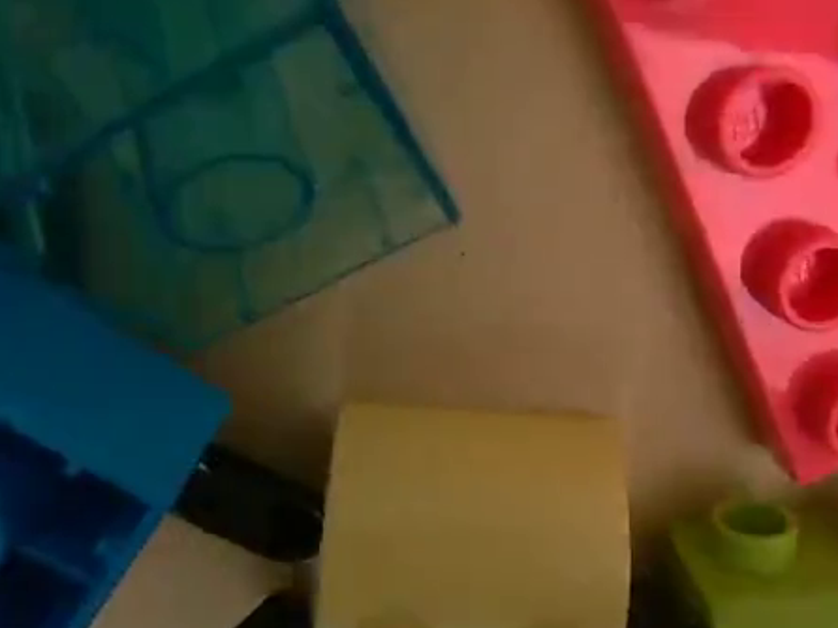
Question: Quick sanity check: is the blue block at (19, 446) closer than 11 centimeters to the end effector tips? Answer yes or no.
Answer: Yes

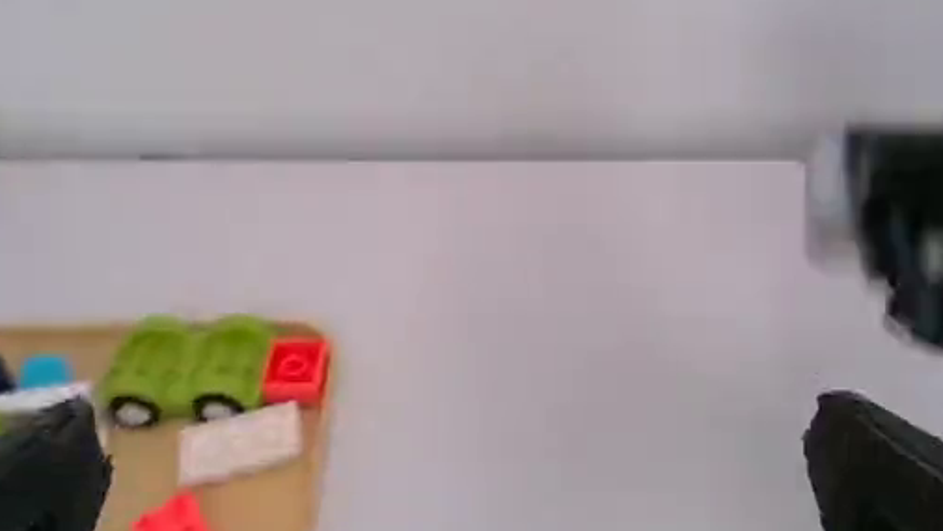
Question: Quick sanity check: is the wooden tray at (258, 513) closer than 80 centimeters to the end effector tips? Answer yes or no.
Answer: Yes

